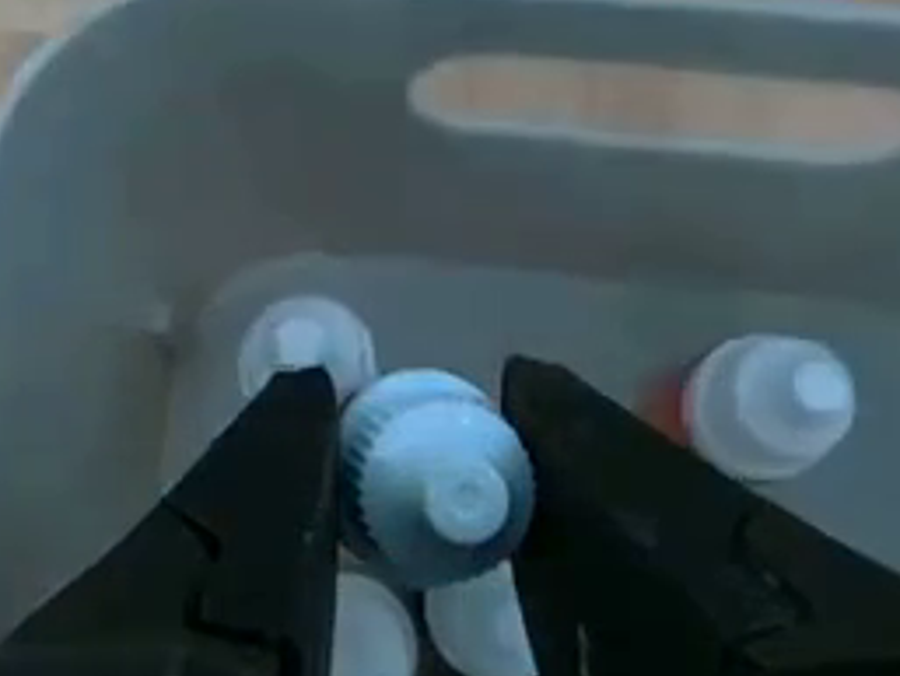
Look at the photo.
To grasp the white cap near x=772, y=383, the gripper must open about 1.9 cm.
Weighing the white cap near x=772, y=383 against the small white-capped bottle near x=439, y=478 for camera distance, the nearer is the small white-capped bottle.
